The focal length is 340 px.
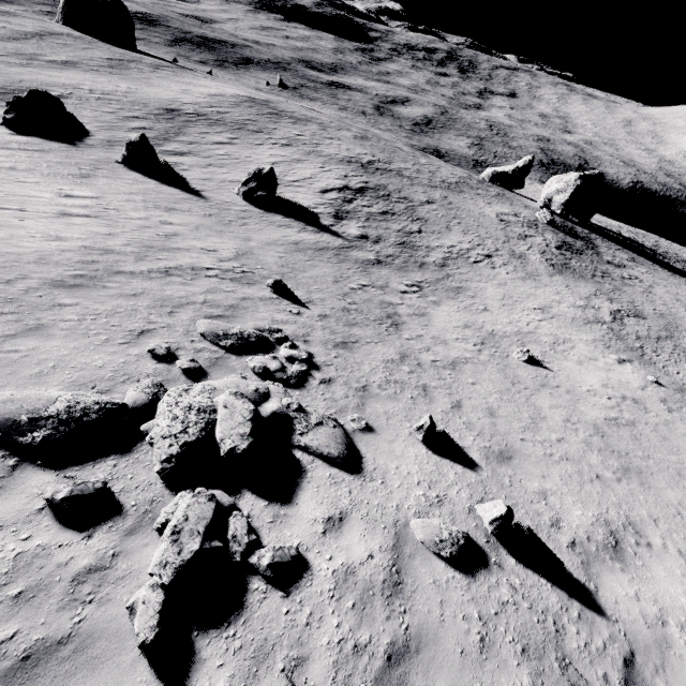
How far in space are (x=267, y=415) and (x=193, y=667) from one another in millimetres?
4097

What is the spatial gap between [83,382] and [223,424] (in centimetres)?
318

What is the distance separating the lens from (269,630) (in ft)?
14.4

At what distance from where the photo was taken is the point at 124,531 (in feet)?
16.1

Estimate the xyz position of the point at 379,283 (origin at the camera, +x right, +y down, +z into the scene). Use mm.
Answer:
(1959, -3152, 18172)

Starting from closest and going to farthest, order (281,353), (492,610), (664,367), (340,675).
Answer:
(340,675) → (492,610) → (281,353) → (664,367)

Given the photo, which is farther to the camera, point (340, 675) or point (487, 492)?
point (487, 492)

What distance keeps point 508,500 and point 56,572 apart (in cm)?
811

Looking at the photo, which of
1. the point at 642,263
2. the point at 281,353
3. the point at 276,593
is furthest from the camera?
the point at 642,263

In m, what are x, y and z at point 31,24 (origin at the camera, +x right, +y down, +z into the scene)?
(-50.98, -52.21, 56.16)

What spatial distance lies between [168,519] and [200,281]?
956cm

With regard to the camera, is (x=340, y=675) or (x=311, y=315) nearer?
(x=340, y=675)

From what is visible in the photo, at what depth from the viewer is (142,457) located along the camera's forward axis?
237 inches

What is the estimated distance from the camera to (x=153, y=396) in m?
7.09

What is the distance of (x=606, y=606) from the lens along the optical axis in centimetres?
621

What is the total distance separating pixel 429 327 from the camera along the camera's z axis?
1540 centimetres

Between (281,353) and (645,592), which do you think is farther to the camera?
(281,353)

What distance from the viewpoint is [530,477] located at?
8633 mm

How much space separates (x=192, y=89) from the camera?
1860 inches

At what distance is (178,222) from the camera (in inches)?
685

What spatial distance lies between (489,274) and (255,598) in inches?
929

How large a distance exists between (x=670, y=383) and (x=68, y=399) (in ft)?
75.7

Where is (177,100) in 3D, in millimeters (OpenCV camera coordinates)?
(-19795, -29020, 41000)
